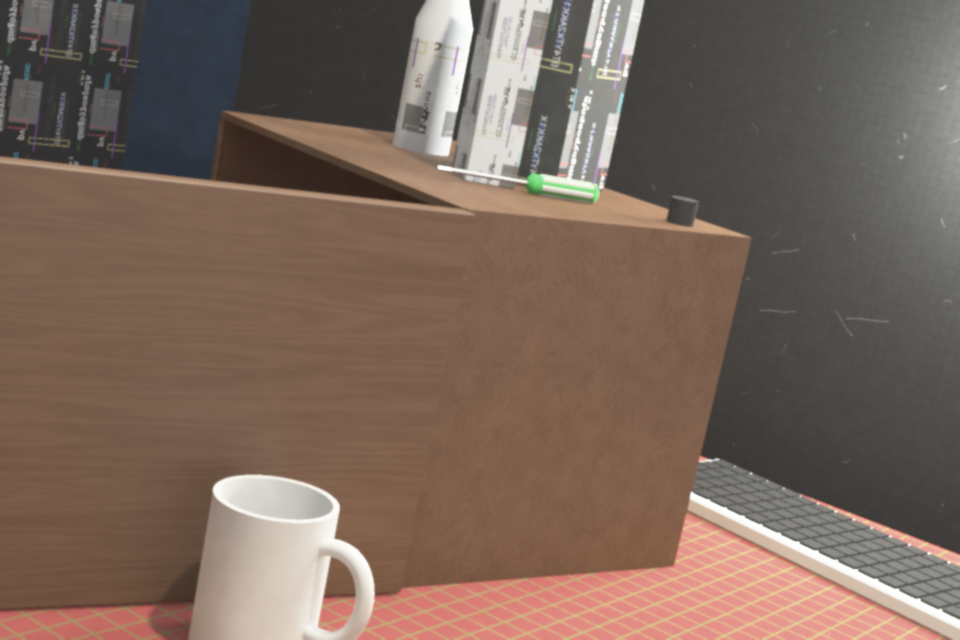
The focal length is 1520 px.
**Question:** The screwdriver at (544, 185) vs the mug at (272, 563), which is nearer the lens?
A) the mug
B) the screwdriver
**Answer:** A)

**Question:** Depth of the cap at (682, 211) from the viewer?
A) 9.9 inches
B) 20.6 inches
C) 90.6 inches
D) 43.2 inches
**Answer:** D)

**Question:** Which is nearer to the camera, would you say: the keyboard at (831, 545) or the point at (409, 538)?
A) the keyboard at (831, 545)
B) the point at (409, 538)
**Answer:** B)

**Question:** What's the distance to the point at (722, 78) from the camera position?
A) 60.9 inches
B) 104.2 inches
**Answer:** A)

